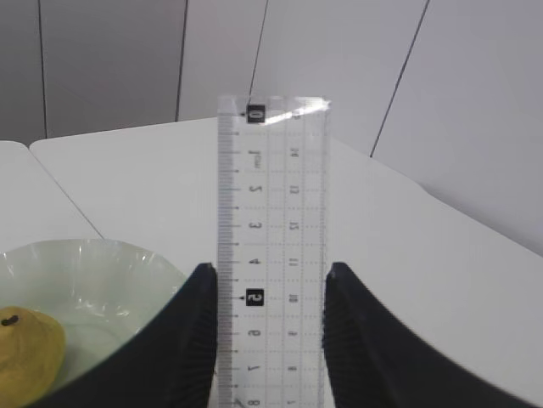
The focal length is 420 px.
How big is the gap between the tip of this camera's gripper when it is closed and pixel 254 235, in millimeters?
12

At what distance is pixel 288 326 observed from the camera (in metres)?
0.13

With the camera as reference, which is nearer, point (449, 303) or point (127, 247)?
point (127, 247)

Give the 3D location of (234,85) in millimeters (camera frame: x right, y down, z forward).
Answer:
(-111, -292, 1188)

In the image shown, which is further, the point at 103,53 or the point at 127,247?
the point at 103,53

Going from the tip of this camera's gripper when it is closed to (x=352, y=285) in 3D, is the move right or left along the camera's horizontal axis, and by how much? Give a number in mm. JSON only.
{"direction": "right", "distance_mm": 20}

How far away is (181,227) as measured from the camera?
0.56 m

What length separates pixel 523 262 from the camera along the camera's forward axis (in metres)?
0.67

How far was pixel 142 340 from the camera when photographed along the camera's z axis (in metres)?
0.08

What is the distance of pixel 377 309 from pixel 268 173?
0.05m

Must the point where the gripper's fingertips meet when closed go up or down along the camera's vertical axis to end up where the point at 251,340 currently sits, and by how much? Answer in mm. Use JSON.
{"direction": "down", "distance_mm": 20}

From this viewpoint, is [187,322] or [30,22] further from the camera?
[30,22]

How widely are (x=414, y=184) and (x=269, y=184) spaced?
77.6 cm

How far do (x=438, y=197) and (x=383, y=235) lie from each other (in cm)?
23.7

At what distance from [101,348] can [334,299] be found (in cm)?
34.7

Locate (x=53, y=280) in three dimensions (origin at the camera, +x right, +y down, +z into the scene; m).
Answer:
(-0.209, 0.088, 0.400)

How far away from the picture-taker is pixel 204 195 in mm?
644

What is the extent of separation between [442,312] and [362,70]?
53.7 cm

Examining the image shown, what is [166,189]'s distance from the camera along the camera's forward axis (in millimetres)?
639

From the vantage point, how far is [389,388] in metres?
0.06

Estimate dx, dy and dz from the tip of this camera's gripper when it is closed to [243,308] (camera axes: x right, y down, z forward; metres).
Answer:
(-0.008, 0.010, 0.003)

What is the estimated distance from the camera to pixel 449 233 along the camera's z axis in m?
0.70

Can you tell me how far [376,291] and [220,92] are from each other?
87.3cm

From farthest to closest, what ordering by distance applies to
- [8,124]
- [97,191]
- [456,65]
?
1. [8,124]
2. [456,65]
3. [97,191]

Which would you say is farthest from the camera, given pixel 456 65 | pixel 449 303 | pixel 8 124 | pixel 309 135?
pixel 8 124

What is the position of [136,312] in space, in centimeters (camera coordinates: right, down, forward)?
(-13.4, 12.1, 40.8)

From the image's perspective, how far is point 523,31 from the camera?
66.0cm
